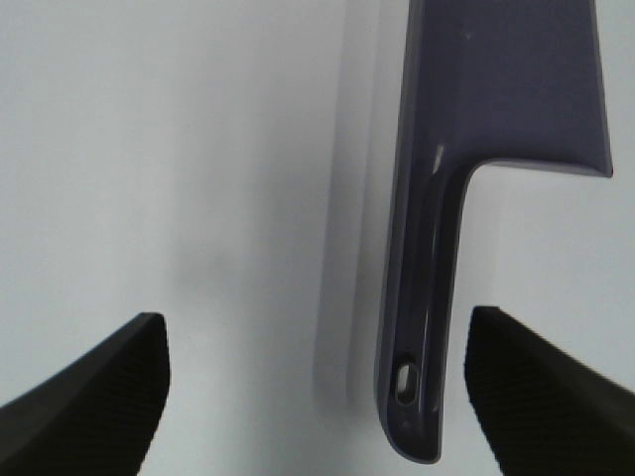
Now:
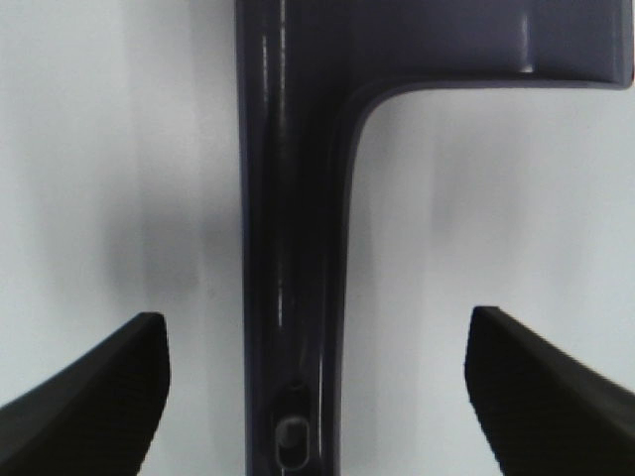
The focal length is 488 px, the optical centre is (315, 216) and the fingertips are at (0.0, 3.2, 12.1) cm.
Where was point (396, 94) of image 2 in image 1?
[482, 165]
